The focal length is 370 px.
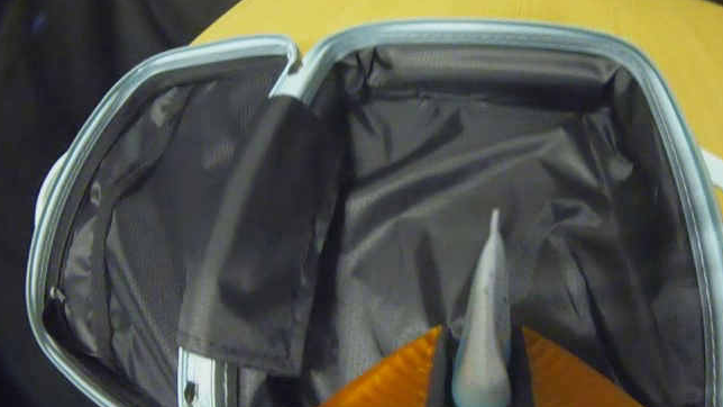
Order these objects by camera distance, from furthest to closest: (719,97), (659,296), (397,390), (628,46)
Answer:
(719,97) > (628,46) > (659,296) > (397,390)

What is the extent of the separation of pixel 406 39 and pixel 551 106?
11.9 cm

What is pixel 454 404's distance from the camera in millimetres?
94

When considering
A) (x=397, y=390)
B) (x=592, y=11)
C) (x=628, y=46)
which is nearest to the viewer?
(x=397, y=390)

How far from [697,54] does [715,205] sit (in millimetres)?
319

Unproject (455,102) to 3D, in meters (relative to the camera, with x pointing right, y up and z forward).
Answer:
(0.066, 0.085, 0.250)

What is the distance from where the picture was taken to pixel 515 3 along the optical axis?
1.104ft

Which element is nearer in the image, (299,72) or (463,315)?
(463,315)

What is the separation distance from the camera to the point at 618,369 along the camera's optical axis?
134 mm

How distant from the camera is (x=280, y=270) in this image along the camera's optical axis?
176 millimetres

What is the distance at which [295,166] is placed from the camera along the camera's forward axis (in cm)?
20.2

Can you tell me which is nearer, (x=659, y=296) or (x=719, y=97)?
(x=659, y=296)

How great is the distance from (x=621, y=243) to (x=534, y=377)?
130 mm

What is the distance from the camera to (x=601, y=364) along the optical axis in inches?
5.59

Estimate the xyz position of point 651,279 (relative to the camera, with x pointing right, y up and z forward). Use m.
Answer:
(0.146, -0.048, 0.137)

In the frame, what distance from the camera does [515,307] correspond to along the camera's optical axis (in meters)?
0.178

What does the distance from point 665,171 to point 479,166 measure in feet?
0.388

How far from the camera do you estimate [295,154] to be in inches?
8.01

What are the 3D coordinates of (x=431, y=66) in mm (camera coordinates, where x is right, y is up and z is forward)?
(43, 108, 231)

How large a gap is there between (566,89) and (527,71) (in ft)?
0.106

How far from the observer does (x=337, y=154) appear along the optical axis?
0.766 ft

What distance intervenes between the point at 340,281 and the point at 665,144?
20.9cm

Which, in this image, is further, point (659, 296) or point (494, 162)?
point (494, 162)
